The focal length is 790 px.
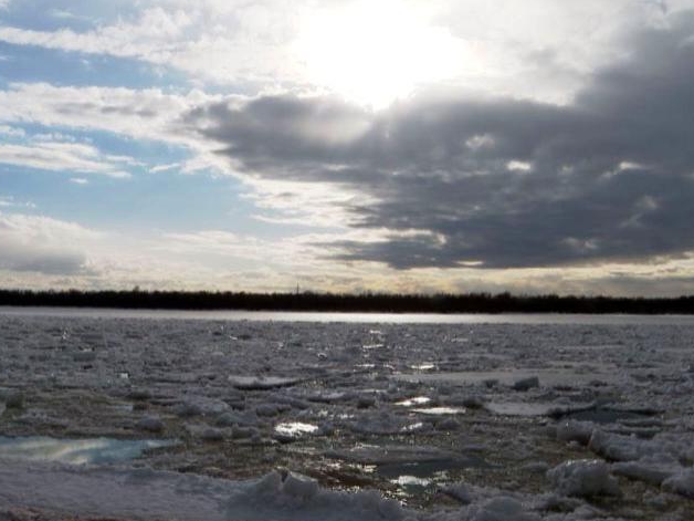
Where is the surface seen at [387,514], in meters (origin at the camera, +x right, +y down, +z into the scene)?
(0.21, 1.35, 4.19)

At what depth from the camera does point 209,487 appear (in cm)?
466

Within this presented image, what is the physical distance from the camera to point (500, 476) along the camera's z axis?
17.7 ft

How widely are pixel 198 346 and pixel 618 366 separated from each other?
835 centimetres

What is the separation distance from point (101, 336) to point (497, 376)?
11.2 m

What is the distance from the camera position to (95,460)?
5561 mm

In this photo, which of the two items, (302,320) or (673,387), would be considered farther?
(302,320)

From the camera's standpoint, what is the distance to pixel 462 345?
743 inches

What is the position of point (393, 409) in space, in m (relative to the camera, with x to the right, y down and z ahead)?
(0.49, 1.56, 8.28)

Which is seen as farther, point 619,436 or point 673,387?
point 673,387

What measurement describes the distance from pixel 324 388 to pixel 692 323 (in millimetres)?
34066

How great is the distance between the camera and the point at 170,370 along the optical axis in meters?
11.9

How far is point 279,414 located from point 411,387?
9.20 ft

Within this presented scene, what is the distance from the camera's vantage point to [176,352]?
1507 centimetres

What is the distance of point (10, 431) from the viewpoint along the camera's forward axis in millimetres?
6451

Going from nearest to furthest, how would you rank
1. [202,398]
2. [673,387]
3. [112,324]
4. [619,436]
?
1. [619,436]
2. [202,398]
3. [673,387]
4. [112,324]

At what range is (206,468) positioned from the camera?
533 centimetres

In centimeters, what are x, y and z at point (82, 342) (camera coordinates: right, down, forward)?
(-587, 182, 1711)

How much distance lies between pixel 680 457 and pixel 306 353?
1020 centimetres

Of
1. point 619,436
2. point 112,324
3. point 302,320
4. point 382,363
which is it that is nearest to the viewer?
point 619,436

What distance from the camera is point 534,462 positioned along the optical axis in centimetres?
578

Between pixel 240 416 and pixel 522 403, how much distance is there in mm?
3362

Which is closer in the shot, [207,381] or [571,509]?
[571,509]
